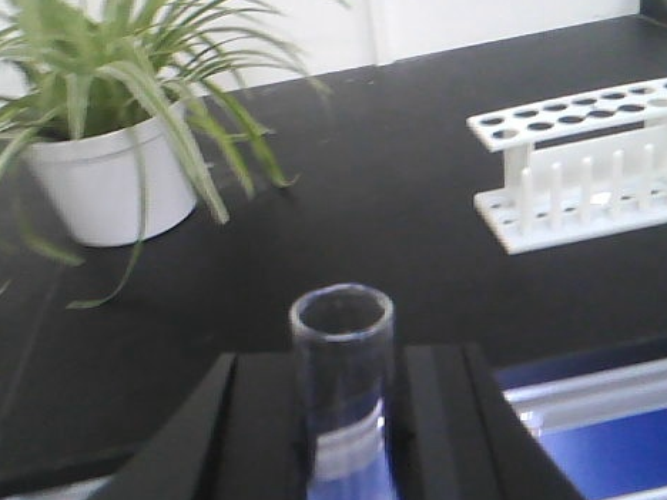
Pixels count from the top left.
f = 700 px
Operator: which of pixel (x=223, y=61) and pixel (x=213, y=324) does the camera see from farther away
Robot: Pixel (x=223, y=61).
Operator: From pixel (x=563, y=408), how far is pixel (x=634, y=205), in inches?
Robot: Around 8.0 inches.
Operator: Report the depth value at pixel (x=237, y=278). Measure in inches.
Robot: Around 26.0 inches.
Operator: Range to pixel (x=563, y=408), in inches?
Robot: Around 22.8 inches.
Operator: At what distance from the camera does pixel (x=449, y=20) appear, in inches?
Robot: Around 43.9 inches.
